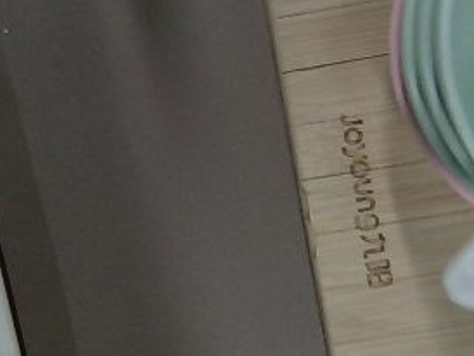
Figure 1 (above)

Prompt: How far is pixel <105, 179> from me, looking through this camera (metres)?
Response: approx. 0.342 meters

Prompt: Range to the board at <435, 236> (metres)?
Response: approx. 0.334 meters

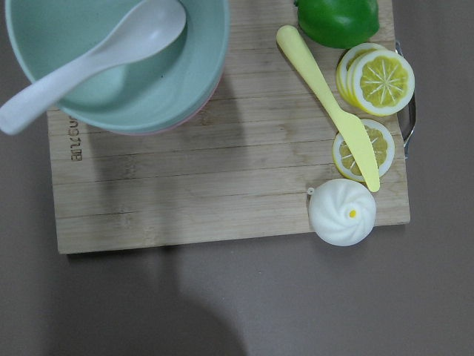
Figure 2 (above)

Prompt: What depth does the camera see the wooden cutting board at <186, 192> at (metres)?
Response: approx. 0.318 meters

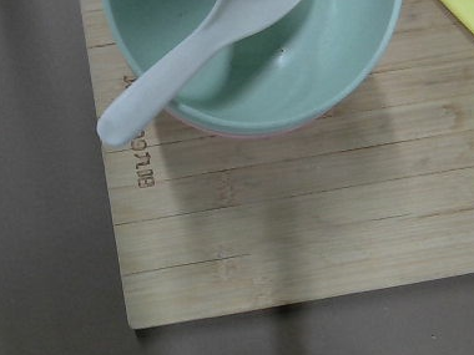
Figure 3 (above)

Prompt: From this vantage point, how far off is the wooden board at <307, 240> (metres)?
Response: approx. 0.352 meters

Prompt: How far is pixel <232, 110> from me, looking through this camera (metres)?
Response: approx. 0.286 meters

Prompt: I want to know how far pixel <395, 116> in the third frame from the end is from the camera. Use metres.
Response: approx. 0.332 meters

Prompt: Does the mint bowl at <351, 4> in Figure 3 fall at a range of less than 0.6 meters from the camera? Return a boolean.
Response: true

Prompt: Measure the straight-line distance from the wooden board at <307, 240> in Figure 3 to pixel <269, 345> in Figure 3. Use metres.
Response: approx. 0.070 meters

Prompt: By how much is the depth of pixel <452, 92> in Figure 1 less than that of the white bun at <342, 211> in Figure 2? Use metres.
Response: 0.063 meters

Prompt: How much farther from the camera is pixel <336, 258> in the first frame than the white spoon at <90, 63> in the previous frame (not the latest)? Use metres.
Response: 0.110 meters

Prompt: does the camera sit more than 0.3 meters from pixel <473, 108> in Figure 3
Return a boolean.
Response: true

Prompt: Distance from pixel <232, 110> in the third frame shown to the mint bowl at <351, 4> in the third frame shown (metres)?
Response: approx. 0.080 meters

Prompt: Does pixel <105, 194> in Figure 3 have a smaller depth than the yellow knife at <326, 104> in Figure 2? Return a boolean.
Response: false

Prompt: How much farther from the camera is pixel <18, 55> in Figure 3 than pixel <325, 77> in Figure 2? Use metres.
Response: 0.049 meters

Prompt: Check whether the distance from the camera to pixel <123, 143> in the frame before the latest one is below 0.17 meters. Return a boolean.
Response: false

